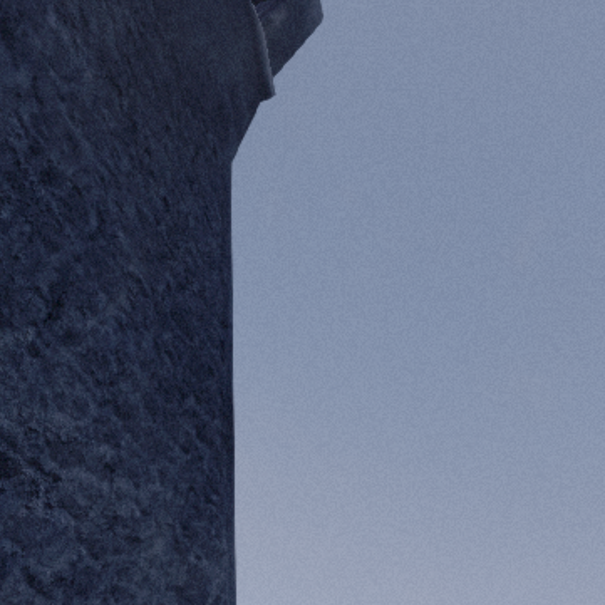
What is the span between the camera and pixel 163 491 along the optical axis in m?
3.82

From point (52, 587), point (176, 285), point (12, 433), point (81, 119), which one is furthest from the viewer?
point (176, 285)

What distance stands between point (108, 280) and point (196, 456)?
5.41 feet

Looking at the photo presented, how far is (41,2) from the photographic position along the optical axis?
2939 mm

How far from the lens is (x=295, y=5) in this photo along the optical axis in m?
6.57

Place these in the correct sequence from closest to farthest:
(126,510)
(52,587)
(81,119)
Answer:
(52,587) < (81,119) < (126,510)

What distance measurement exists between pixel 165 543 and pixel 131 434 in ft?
3.04

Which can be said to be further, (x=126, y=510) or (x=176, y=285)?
(x=176, y=285)

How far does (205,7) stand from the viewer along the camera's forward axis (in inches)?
176

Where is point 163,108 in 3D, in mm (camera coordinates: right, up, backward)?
(-1034, 1415, -3969)

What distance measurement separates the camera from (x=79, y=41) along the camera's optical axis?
3.20 meters

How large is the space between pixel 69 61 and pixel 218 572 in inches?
157

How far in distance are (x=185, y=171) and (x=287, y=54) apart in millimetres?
2907

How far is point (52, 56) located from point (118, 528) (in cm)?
288

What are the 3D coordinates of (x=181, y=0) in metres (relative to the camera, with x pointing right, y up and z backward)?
(-0.93, 2.29, -4.17)

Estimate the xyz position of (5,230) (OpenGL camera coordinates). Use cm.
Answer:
(-154, 37, -274)

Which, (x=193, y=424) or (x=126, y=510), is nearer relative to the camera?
(x=126, y=510)

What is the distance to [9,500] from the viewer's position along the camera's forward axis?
8.80 ft

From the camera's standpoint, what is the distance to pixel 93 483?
3210mm

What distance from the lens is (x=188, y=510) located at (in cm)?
409

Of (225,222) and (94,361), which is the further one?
(225,222)

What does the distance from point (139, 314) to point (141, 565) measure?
68.2 inches

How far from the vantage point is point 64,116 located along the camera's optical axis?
3.10 metres
